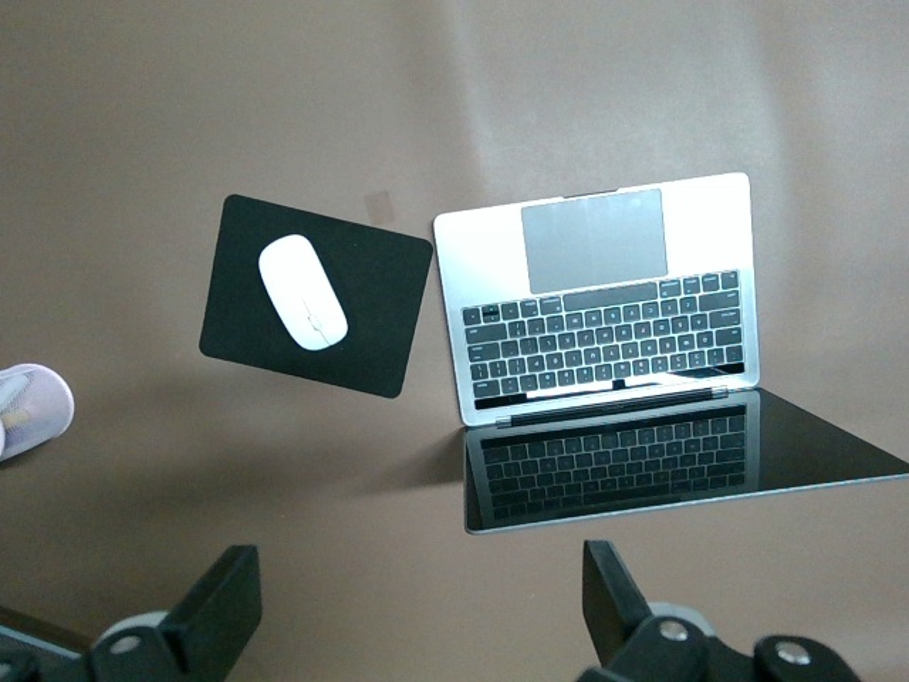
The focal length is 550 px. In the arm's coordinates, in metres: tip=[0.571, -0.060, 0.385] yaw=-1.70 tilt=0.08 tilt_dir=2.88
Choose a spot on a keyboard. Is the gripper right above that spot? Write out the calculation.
Keyboard: at (679, 323)
Going straight down, the gripper lands at: (452, 345)
Gap right in the image ≈ 0.223 m
Gap up in the image ≈ 0.018 m
Image right, in the arm's axes = (cos(yaw), sin(yaw)) = (cos(-1.70), sin(-1.70)) = (-0.129, -0.992)
Image up, in the arm's axes = (-sin(yaw), cos(yaw)) = (0.992, -0.129)
Move = gap right * image right + gap up * image up = 0.223 * (-0.129, -0.992) + 0.018 * (0.992, -0.129) = (-0.011, -0.224) m
Target = tip + move = (0.571, -0.060) + (-0.011, -0.224) = (0.560, -0.284) m
Distance to move = sqrt((-0.011)^2 + (-0.224)^2) = 0.224 m
Lined up (within 0.02 m)? 0.224 >= 0.02, so no
